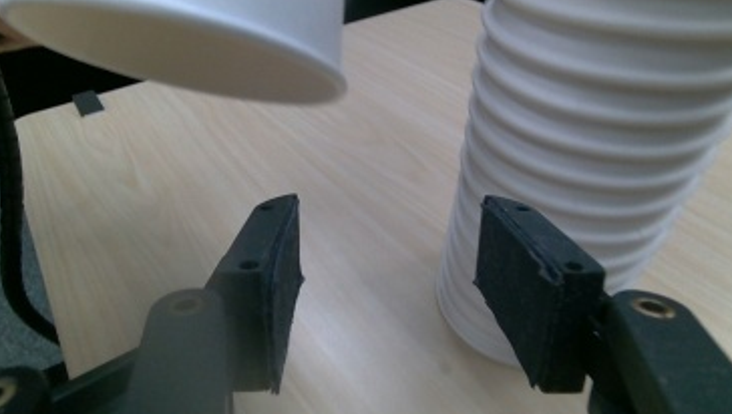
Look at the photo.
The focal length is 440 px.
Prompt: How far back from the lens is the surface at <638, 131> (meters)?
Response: The depth is 0.131 m.

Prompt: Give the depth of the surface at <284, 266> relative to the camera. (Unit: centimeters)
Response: Looks like 8.5 cm.

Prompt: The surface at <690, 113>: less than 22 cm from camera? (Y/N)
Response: Y

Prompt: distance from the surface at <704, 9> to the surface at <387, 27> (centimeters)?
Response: That's roughly 48.9 cm.

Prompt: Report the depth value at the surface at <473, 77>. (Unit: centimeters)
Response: Close to 16.8 cm.

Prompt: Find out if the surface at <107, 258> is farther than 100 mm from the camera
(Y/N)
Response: Y

